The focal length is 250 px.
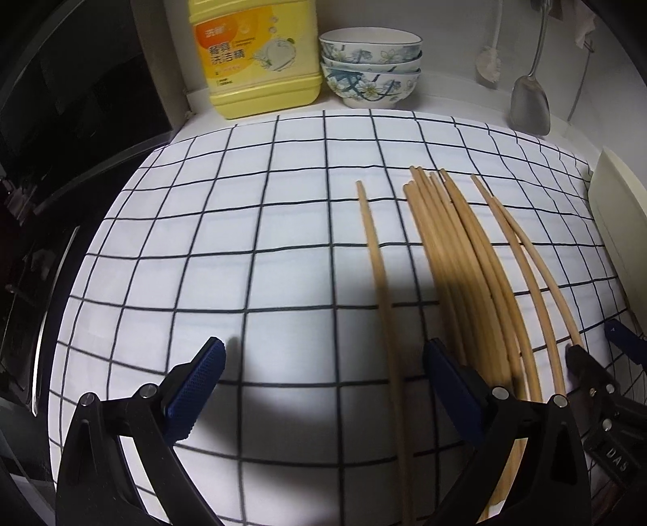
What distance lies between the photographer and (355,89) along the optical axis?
0.693 ft

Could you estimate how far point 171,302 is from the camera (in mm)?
130

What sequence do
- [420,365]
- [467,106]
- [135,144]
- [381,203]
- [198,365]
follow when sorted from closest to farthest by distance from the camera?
1. [198,365]
2. [420,365]
3. [381,203]
4. [135,144]
5. [467,106]

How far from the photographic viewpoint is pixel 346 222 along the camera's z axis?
6.10 inches

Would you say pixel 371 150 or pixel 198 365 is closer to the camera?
pixel 198 365

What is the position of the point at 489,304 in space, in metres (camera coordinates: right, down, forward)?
(0.095, 0.019, 0.118)

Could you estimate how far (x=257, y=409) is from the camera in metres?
0.101

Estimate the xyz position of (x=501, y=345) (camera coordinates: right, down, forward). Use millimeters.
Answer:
(97, 41, 105)

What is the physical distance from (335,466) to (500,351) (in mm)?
102

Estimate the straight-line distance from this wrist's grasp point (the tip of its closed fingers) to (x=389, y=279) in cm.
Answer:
4.7

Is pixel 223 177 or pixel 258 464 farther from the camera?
pixel 223 177

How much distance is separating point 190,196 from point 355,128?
160 mm

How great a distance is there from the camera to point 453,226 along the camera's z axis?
148mm

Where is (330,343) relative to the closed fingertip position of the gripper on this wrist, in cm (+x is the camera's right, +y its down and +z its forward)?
(0.4, 0.1, -1.4)

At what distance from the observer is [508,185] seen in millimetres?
174

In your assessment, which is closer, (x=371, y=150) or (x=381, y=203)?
(x=381, y=203)

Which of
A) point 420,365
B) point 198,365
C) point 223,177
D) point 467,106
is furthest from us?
point 467,106

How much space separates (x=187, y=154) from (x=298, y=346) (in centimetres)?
21.8

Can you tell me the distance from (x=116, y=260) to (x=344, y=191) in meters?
0.184

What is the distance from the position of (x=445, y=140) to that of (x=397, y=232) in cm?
13.8

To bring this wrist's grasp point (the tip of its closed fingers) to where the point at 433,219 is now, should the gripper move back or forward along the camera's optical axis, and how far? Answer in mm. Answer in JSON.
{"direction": "forward", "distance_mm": 21}

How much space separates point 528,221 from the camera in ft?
0.501

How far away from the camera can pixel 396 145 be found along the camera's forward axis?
19.6cm

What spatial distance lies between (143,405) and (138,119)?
358 millimetres

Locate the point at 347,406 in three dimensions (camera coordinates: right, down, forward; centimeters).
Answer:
(1.1, 6.2, 10.1)

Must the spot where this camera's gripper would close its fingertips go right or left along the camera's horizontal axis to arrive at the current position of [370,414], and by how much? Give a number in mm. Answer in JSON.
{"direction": "right", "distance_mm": 22}

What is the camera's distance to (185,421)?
64 millimetres
